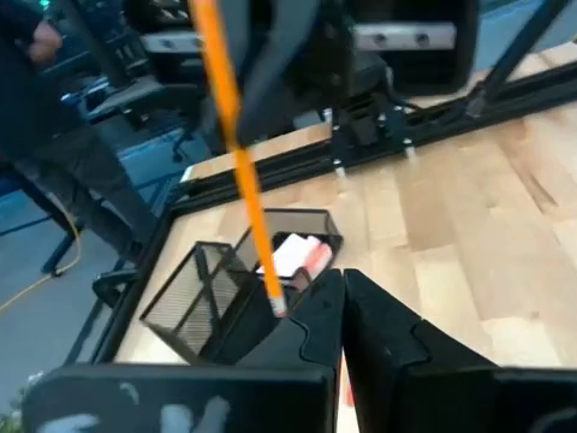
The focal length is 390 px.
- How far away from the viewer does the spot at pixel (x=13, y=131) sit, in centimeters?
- roughly 162 cm
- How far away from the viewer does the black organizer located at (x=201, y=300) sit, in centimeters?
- roughly 38 cm
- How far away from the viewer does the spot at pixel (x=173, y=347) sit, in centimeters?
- roughly 39 cm
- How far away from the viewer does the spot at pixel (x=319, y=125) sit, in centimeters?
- roughly 73 cm
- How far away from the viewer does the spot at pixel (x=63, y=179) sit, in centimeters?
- roughly 180 cm
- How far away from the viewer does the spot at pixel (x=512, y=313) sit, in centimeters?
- roughly 33 cm
